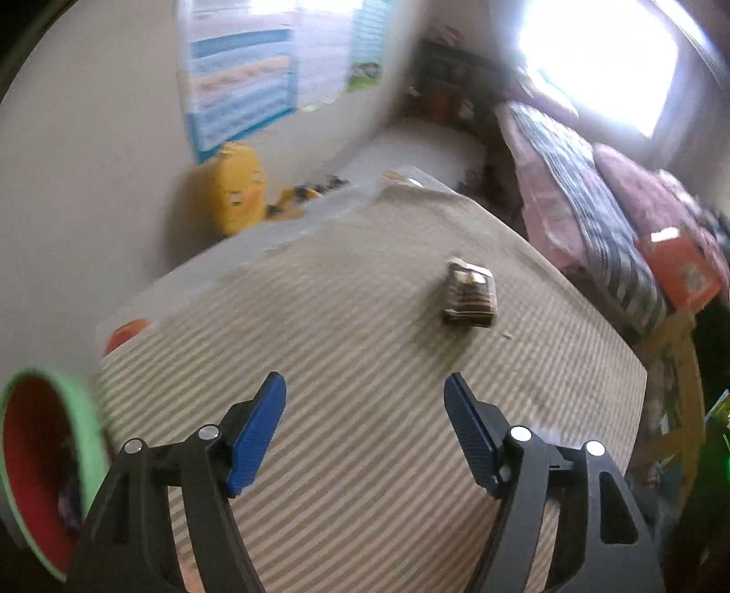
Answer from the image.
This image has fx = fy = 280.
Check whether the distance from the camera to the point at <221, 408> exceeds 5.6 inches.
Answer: Yep.
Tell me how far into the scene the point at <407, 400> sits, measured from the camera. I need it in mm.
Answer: The depth is 215 millimeters.
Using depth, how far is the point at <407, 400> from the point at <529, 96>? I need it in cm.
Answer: I'd say 209.3 centimeters.
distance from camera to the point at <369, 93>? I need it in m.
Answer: 1.102 meters from the camera.
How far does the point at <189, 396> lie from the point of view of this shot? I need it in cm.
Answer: Roughly 18.7 centimeters.
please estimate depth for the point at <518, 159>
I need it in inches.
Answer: Depth: 29.0 inches.
